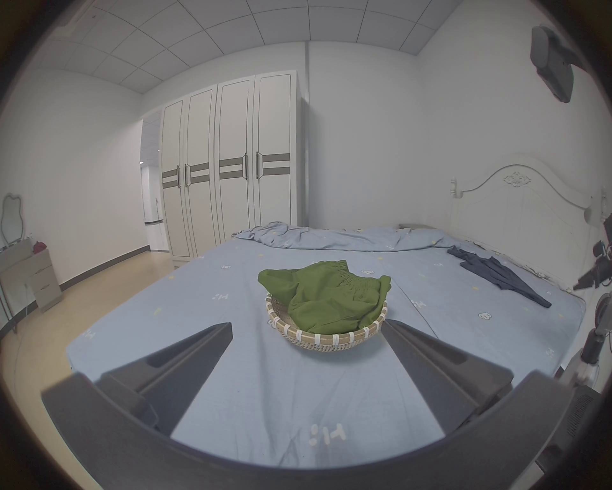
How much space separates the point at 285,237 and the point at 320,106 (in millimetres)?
1697

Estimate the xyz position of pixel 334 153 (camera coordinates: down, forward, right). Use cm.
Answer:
(-105.8, 173.7, 32.4)

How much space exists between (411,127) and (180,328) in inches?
103.30

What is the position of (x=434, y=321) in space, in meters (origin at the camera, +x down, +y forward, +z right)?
(0.201, 0.342, 0.340)

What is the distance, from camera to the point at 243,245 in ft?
3.349

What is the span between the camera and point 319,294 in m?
0.405

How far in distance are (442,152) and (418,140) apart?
391mm

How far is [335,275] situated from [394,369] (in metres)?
0.258

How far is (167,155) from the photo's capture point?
1324mm

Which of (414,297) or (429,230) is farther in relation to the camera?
(429,230)

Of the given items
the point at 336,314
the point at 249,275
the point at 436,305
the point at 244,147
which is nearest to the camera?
the point at 336,314

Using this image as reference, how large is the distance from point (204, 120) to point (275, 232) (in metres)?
1.395

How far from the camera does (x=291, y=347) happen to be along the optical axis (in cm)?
30.6

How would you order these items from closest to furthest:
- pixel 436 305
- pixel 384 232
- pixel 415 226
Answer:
pixel 436 305
pixel 384 232
pixel 415 226

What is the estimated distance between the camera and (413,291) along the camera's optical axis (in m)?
0.490

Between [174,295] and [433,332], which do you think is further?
[174,295]

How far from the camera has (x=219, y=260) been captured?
2.557ft

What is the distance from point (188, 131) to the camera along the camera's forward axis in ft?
4.087

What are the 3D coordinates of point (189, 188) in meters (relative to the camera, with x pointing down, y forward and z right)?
(-0.581, 1.425, -1.194)

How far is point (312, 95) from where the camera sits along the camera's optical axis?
1.539 meters

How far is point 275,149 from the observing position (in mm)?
1296

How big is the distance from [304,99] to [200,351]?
230.3cm
